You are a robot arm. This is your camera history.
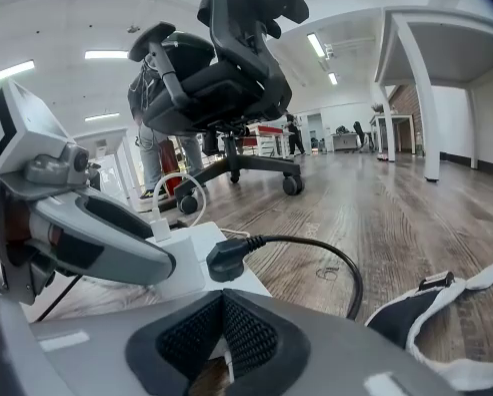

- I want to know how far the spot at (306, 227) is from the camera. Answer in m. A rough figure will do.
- about 0.26 m
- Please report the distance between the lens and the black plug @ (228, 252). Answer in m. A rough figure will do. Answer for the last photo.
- about 0.13 m
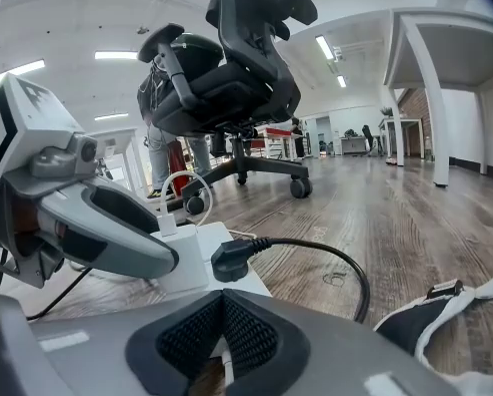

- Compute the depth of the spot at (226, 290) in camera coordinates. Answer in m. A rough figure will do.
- about 0.10 m
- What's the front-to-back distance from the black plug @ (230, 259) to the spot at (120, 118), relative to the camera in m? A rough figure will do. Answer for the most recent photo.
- about 4.13 m
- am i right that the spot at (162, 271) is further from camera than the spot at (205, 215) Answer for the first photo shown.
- no
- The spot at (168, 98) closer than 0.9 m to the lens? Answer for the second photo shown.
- yes
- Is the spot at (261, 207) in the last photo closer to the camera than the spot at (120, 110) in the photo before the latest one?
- yes
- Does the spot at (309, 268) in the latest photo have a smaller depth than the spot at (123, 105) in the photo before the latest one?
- yes
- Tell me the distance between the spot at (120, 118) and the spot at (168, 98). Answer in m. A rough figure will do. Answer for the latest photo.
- about 6.29 m
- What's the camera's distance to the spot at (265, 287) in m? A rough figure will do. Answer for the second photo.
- about 0.12 m
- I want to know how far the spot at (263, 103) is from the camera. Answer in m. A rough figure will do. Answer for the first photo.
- about 0.48 m
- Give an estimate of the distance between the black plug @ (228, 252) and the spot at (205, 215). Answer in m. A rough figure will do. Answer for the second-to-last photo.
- about 0.32 m
